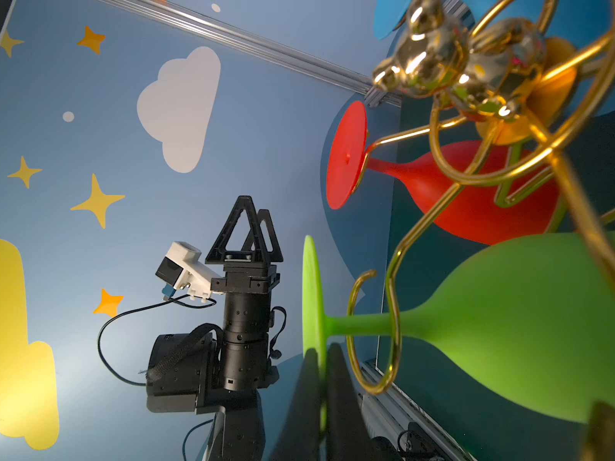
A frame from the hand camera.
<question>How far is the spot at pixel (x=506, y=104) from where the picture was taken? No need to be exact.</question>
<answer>It's about 7 centimeters away.</answer>
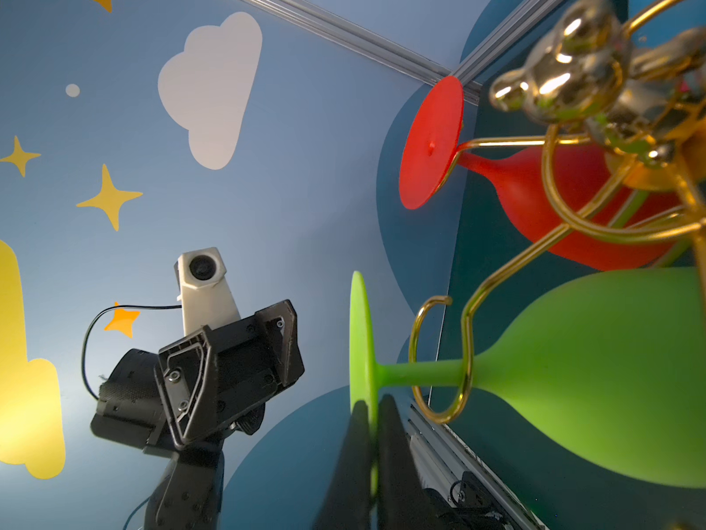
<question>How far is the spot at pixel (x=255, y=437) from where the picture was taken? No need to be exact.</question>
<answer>It's about 65 centimeters away.</answer>
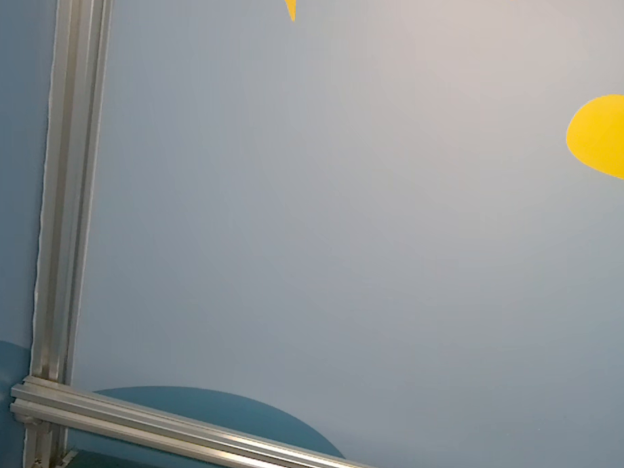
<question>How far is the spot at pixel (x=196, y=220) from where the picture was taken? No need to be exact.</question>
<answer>It's about 51 centimeters away.</answer>
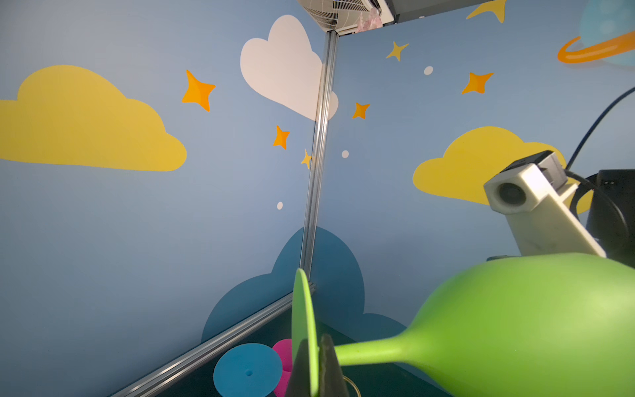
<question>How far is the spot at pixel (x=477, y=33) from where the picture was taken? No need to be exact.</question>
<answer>It's about 54 centimeters away.</answer>
